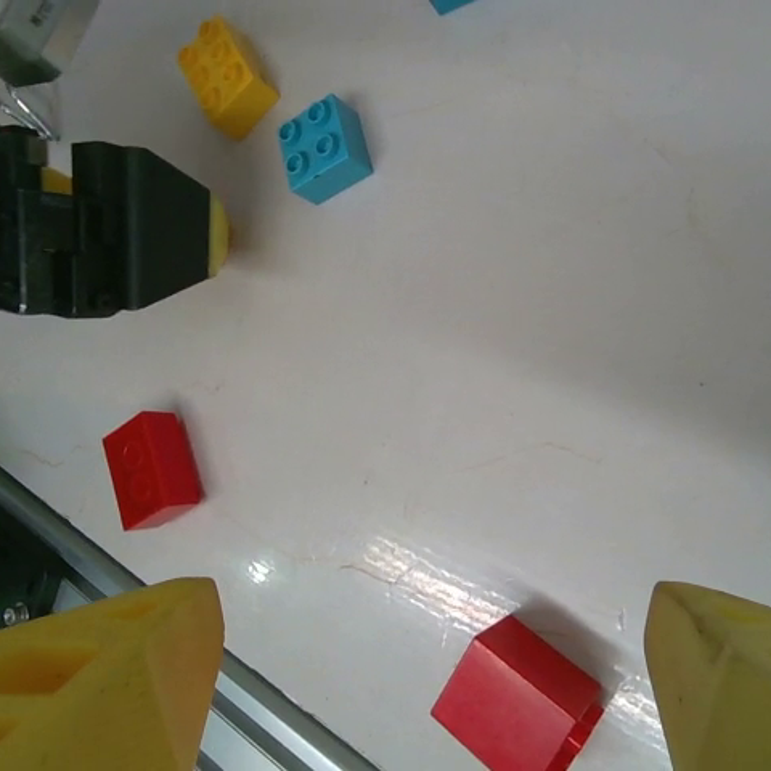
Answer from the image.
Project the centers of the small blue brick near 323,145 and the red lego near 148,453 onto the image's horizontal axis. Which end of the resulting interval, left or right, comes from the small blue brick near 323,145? Right.
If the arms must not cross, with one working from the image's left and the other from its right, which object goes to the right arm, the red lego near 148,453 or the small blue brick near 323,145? The small blue brick.
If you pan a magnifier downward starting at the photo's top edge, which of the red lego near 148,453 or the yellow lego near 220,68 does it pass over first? The yellow lego.
